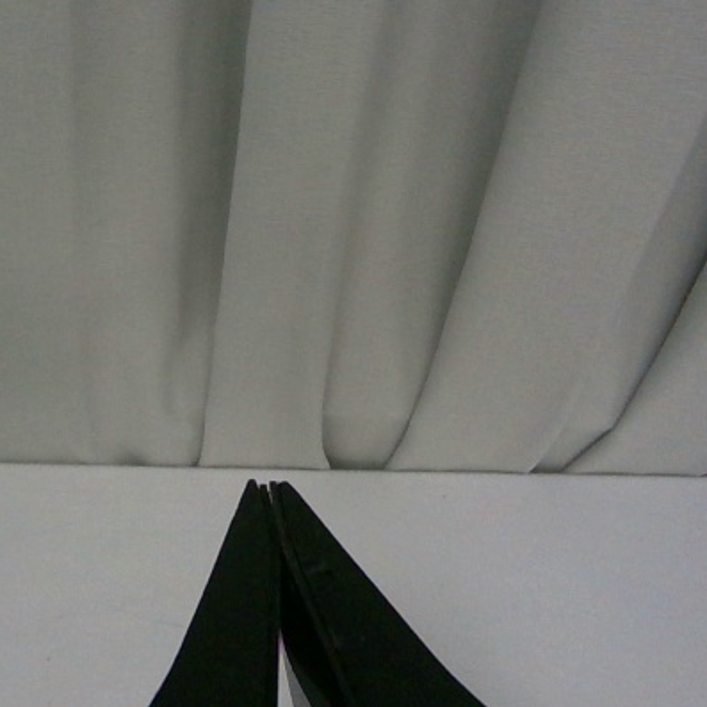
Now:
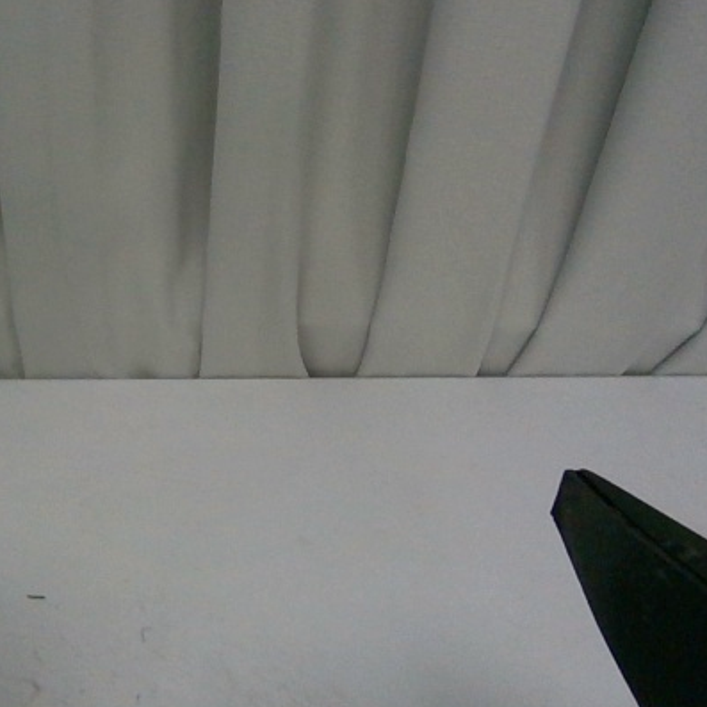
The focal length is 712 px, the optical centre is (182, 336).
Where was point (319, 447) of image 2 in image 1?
hidden
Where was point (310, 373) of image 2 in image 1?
[333, 465]
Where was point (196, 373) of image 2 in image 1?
[196, 461]
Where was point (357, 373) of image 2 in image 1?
[388, 466]
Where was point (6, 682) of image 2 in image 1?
out of view
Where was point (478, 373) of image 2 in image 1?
[533, 469]
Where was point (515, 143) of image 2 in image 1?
[624, 222]
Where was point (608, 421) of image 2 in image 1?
[693, 542]
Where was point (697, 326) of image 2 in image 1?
out of view
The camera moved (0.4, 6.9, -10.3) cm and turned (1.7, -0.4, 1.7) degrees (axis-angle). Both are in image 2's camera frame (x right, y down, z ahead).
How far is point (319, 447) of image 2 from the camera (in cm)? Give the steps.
In image 1: hidden, so can't triangulate
Depth by eye ≈ 51.8 cm
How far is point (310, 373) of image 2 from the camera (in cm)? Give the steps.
In image 1: (333, 465)
Lens distortion: small
Without the rotation = (333, 465) rotated by (-1.7, 0.4, -1.7) degrees = (343, 482)
Disparity in y = 482 − 373 = 109 px
Pixels from centre = 482 − 336 = 146 px
Depth = (focal length × move down − pixels from centre × move ahead) / disparity = (712 × 6.9 − 146 × (-10.3)) / 109 = (4912.8 − (-1503.8)) / 109 = 6416.6 / 109 = 58.9 cm
